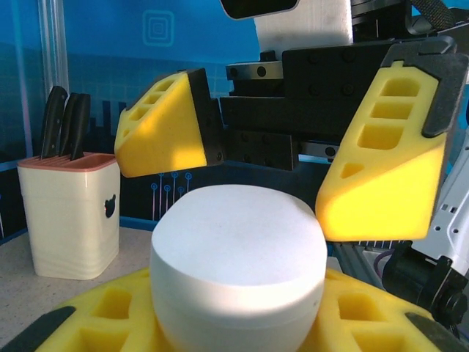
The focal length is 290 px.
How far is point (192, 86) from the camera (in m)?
0.162
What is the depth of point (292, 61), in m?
0.141
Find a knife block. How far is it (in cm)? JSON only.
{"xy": [70, 197], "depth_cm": 45.0}
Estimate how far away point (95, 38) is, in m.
0.678
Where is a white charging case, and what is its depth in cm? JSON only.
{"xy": [238, 259], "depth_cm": 5.5}
